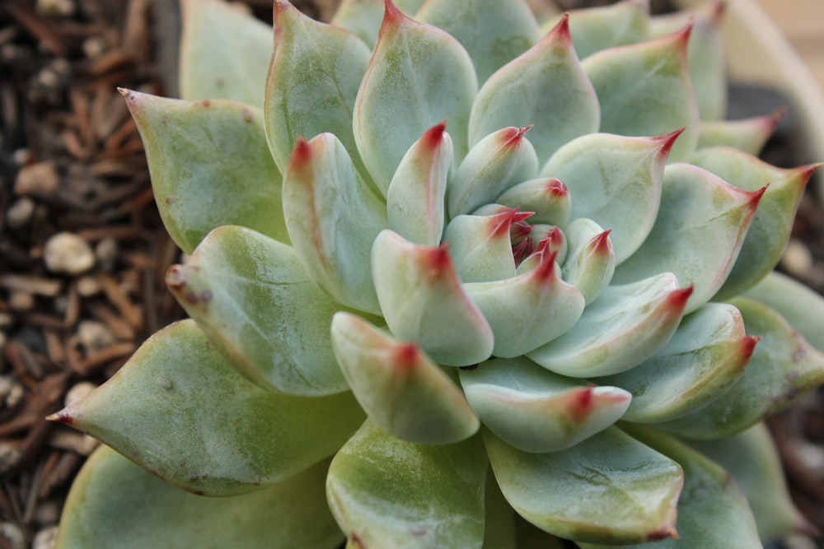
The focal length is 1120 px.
**Question:** Work out how far pixel x=821, y=262 is from the camera's viewpoint. Give it in centimeters.
**Answer:** 17.0

**Question:** How far is the outer leaf seen at x=203, y=429 from where the picture was taken? Give it in centimeters.
**Answer:** 10.9

**Question:** Does pixel x=425, y=50 lie farther from the camera than the small stone seen at x=67, y=254?
**Answer:** No

**Question:** What is the distance between the camera and pixel x=537, y=464? Give it in centimeters.
**Answer:** 10.8

**Question:** how far is it the small stone seen at x=67, y=254 to the outer leaf seen at x=203, y=429
Give it in centimeters.
**Answer:** 4.1

**Question:** From the camera, how far is pixel x=5, y=212? Give it in centimeters.
**Answer:** 14.0

